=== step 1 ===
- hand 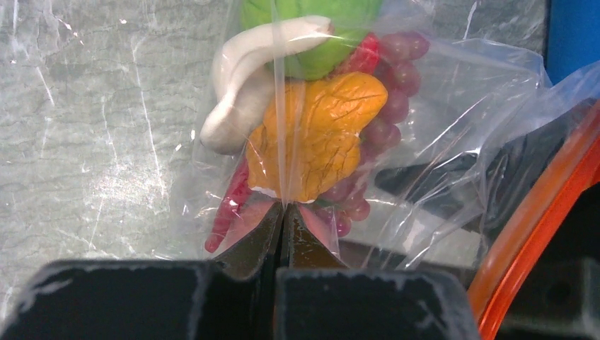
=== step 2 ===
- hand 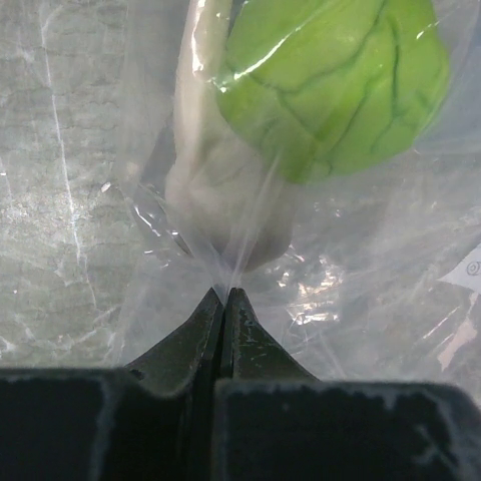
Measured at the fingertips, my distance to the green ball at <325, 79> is 8.2 cm.
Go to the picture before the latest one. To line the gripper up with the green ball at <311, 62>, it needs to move 1.2 cm right.
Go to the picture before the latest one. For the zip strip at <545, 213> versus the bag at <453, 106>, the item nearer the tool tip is the zip strip.
